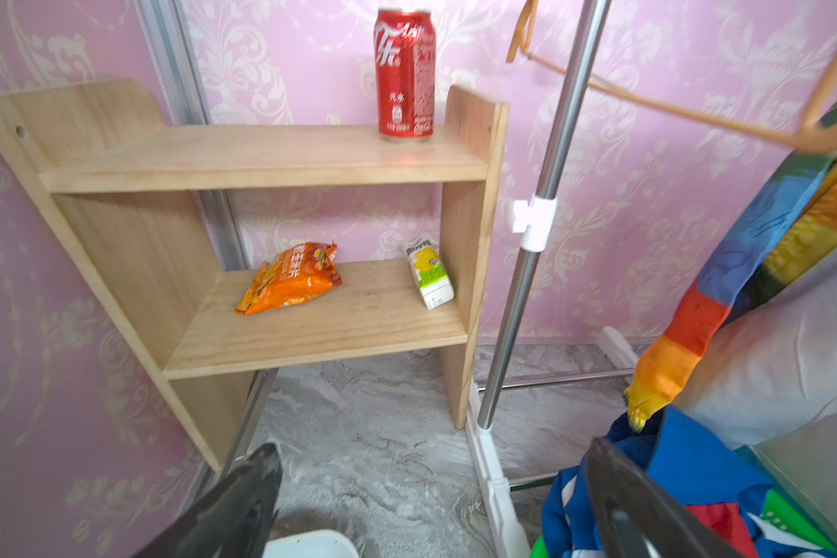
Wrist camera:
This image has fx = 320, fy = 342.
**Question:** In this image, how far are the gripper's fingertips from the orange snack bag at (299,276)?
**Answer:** ~393 millimetres.

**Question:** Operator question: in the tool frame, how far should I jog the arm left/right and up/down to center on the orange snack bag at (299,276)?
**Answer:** Left by 187 millimetres and down by 109 millimetres.

